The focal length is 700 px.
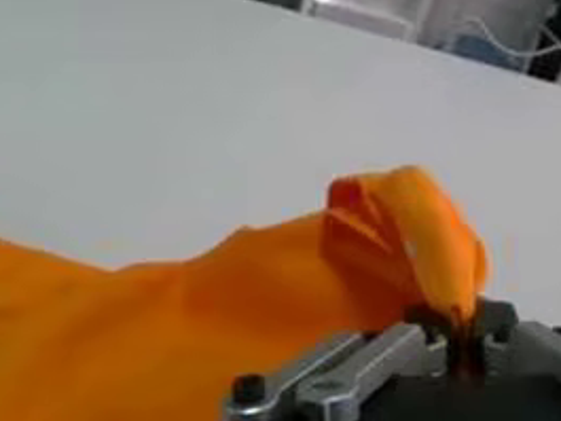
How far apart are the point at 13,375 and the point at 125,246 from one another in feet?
0.347

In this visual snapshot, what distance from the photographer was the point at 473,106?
58.4cm

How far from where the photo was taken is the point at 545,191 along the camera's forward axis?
0.507 meters

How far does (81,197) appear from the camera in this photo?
0.386m

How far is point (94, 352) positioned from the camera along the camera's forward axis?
28.3 cm

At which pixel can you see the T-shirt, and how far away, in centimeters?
(15, 354), 27.4 centimeters

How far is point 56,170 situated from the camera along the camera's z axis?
15.67 inches

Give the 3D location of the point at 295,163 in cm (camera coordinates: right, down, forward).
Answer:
(1.1, -3.0, 45.4)

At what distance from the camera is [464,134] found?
541mm

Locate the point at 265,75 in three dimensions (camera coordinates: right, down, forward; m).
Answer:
(-0.010, -0.102, 0.533)

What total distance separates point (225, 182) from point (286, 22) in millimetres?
243

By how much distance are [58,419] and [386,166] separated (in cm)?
26.8

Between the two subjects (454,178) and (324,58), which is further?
(324,58)

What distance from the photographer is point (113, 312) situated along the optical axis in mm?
294

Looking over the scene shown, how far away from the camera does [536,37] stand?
6.345 ft

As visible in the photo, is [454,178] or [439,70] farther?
[439,70]

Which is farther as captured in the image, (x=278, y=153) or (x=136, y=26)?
(x=136, y=26)

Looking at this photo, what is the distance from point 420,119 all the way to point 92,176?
25.7 centimetres
